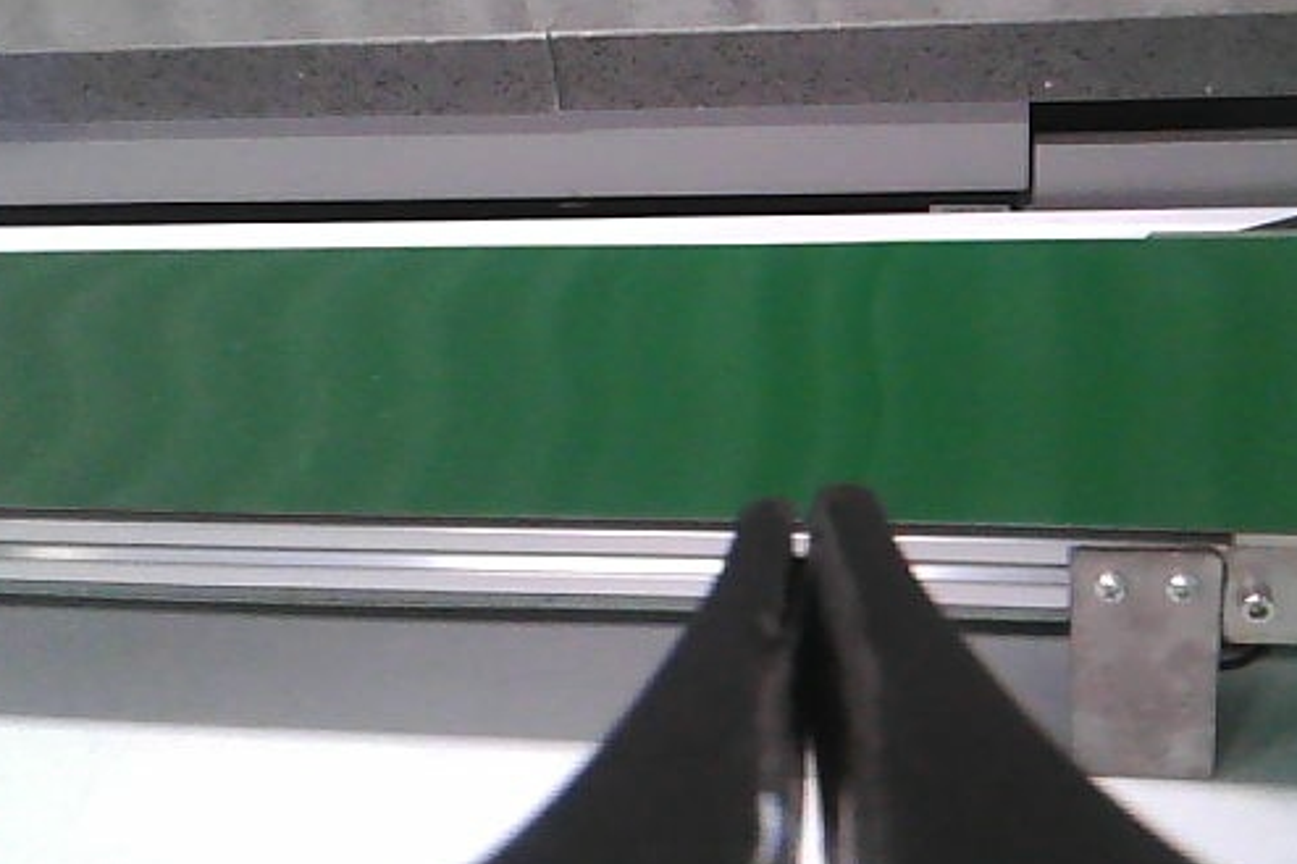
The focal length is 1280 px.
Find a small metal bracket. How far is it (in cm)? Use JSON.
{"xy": [1146, 600], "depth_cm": 29.2}
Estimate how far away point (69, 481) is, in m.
0.347
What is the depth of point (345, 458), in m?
0.348
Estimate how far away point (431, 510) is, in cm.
32.5
